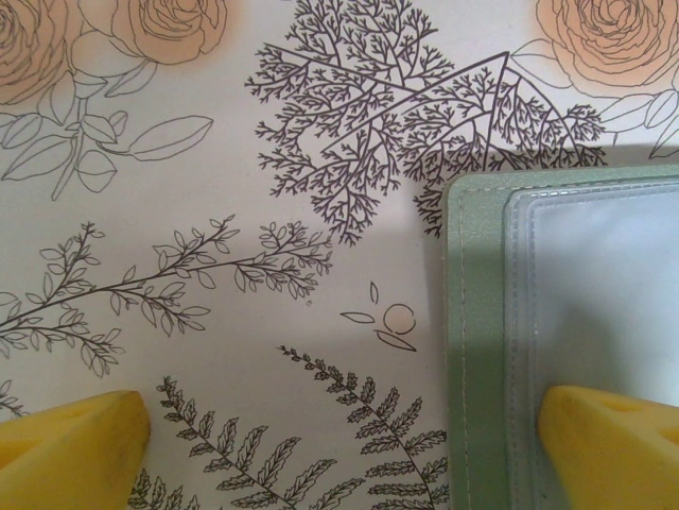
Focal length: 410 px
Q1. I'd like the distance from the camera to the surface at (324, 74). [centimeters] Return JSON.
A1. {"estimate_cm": 9.7}

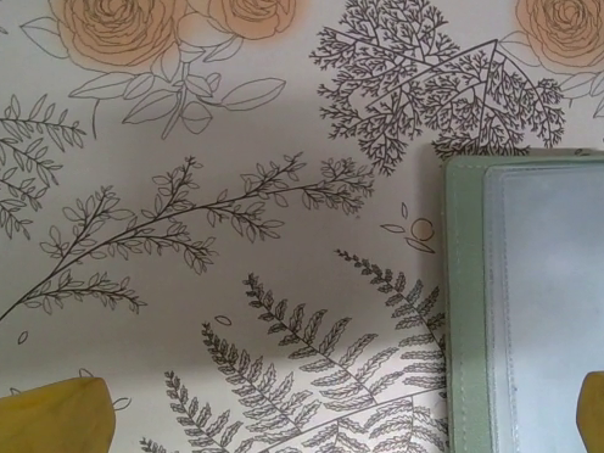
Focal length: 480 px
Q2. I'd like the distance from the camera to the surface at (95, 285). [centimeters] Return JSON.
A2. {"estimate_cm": 14.6}

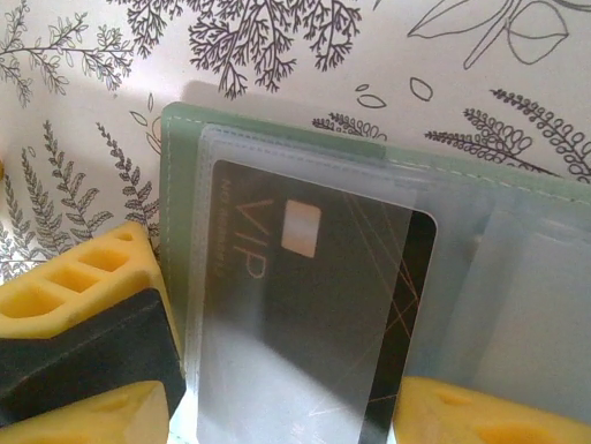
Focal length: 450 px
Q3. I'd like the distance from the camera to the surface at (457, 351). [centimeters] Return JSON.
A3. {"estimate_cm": 8.6}

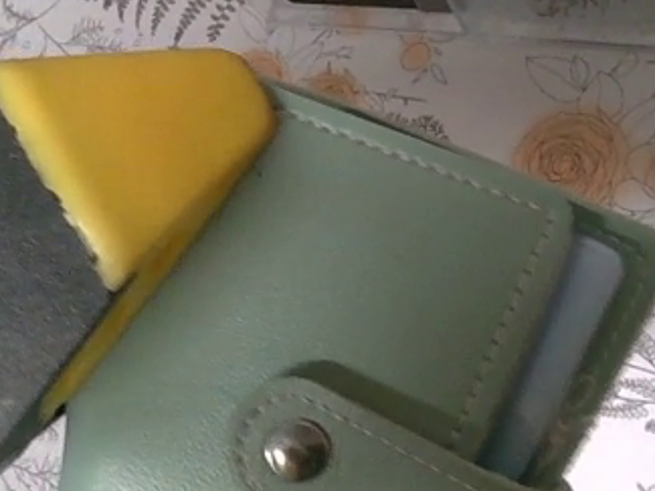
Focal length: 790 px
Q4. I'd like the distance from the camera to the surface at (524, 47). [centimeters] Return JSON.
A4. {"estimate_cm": 29.5}

